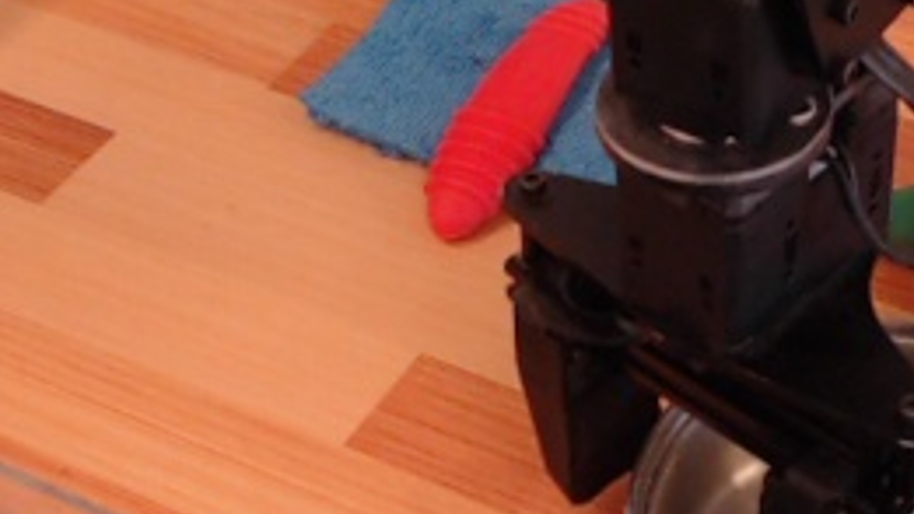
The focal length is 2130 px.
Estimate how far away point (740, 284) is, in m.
0.367
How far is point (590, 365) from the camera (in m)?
0.418
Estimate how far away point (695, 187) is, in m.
0.347
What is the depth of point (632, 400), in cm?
43.6
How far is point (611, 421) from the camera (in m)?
0.434
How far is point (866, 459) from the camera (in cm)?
37.7
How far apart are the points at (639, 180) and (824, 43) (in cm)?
4.8
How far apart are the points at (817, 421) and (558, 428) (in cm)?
6.2
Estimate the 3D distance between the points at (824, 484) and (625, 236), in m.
0.056
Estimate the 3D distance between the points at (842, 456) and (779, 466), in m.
0.012
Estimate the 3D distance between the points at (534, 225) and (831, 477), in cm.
7.9
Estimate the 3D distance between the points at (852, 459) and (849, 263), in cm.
3.9
